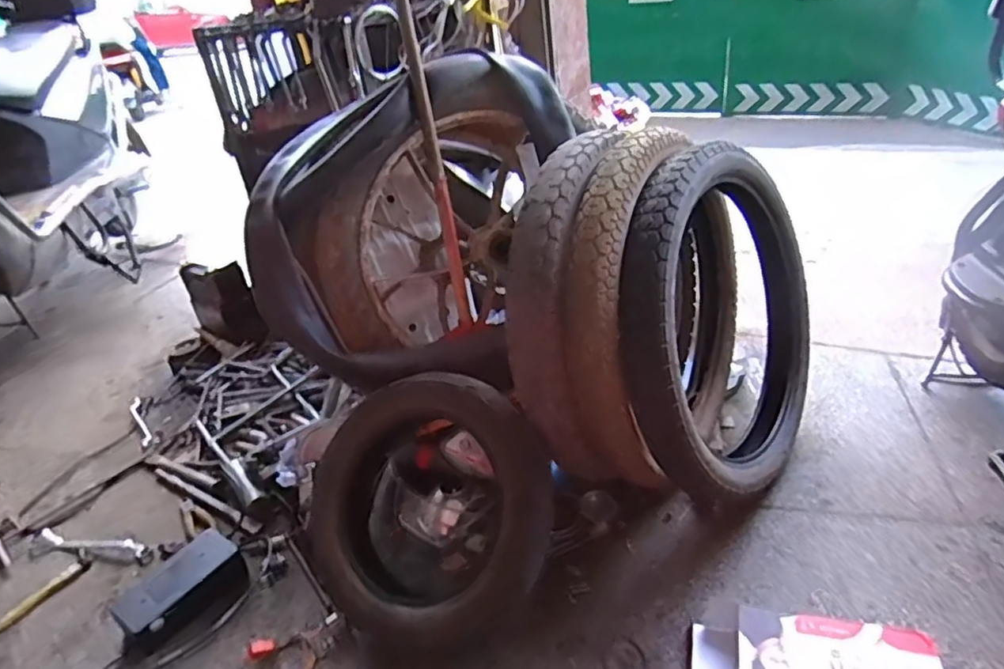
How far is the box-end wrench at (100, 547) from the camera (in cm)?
106.4
